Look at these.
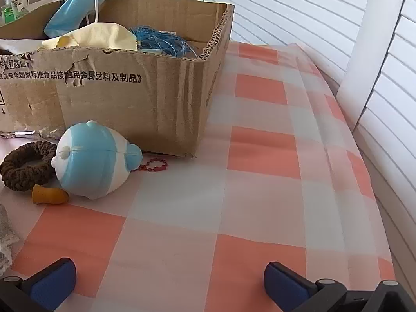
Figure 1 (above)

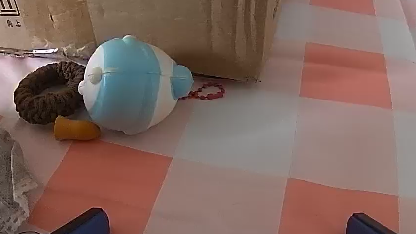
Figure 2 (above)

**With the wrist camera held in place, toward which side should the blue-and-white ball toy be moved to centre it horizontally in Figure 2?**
Right

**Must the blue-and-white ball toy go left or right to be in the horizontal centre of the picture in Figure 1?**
Right

